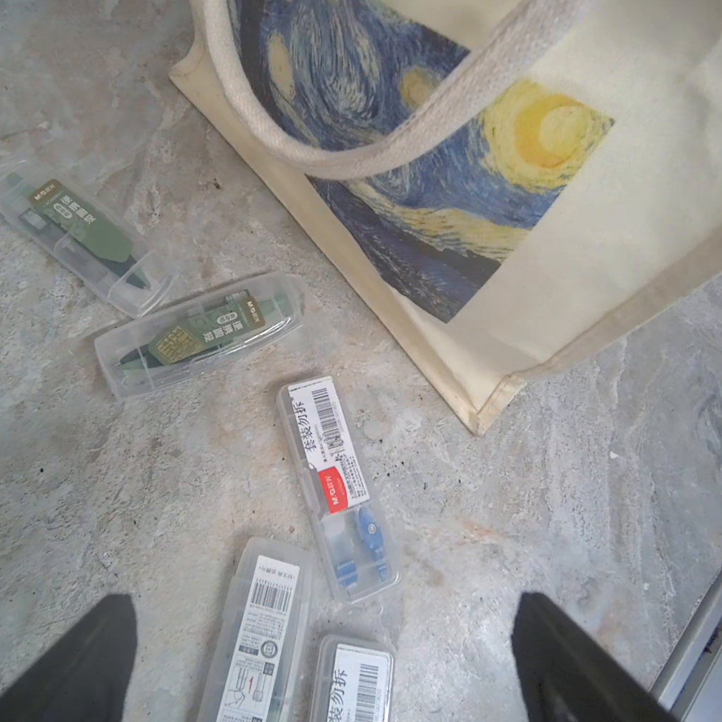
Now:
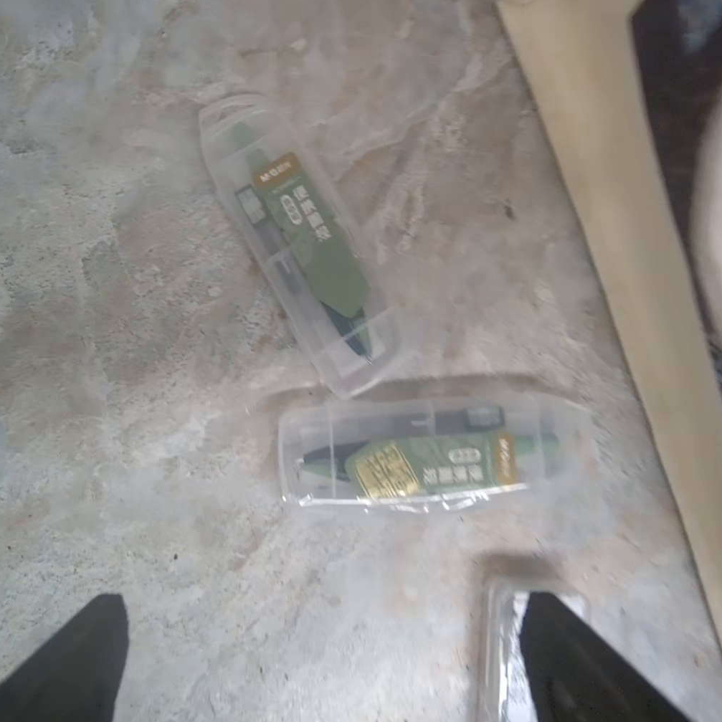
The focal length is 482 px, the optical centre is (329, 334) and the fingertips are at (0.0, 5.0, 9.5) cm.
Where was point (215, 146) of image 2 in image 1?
out of view
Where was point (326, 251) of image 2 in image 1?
[95, 227]
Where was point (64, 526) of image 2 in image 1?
out of view
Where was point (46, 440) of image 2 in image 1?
out of view
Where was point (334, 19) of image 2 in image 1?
[64, 106]
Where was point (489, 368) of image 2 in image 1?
[235, 275]
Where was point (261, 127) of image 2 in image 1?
[27, 172]
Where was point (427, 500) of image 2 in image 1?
[212, 353]
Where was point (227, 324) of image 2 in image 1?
[39, 302]
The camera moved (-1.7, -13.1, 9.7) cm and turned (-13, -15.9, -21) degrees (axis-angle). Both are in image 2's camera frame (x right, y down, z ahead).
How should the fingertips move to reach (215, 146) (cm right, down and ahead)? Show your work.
Same point in image 1: out of view, so can't triangulate
Depth ≈ 21.7 cm
Right of the camera ≈ -5.1 cm
Down from the camera ≈ -7.9 cm
Offset = (right, down, depth) − fingertips = (-5.1, -7.9, 21.7) − (0.0, 5.0, 9.5) = (-5.1, -12.9, 12.2) cm
Between the fingers? no
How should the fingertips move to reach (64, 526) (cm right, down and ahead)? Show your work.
Same point in image 1: out of view, so can't triangulate
Depth ≈ 20.5 cm
Right of the camera ≈ -11.2 cm
Down from the camera ≈ 7.6 cm
Offset = (right, down, depth) − fingertips = (-11.2, 7.6, 20.5) − (0.0, 5.0, 9.5) = (-11.2, 2.6, 11.0) cm
Between the fingers? no
